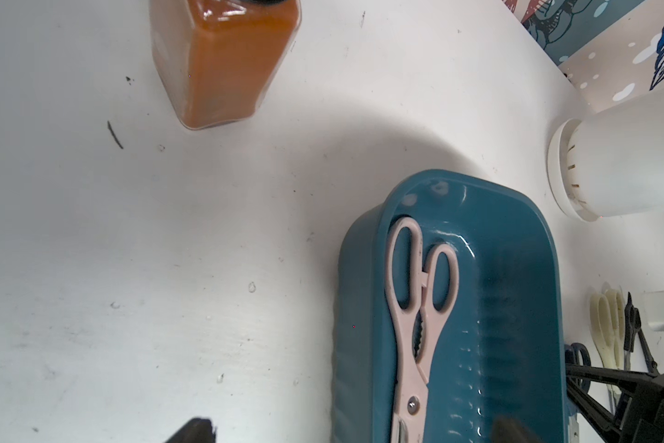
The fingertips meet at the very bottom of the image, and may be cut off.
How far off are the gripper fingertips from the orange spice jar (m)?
Approximately 0.129m

